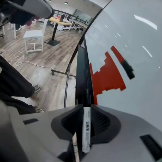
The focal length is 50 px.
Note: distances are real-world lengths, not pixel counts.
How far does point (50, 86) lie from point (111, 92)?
3.228ft

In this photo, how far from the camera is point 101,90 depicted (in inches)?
4.69

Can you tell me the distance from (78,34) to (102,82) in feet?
12.142

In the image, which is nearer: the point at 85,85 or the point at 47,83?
the point at 85,85

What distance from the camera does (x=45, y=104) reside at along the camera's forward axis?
0.719 m

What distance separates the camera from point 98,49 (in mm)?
160

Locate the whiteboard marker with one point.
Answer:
(85,129)

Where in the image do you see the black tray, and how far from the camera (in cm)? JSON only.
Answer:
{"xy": [80, 77], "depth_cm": 16.5}

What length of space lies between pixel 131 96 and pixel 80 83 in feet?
0.416

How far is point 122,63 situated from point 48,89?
1.007 meters

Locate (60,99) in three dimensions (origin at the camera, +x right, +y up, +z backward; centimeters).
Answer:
(-35.9, -31.4, -85.5)

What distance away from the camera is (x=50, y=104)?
0.753m

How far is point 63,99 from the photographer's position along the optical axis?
86.9 cm

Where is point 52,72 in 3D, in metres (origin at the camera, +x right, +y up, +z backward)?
(-0.548, 0.166, -0.932)

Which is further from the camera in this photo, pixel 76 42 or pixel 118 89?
pixel 76 42

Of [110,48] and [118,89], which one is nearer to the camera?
[118,89]

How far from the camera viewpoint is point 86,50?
10.10 inches

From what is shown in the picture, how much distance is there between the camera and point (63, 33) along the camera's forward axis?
185.3 centimetres

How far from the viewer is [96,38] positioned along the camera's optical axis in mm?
192
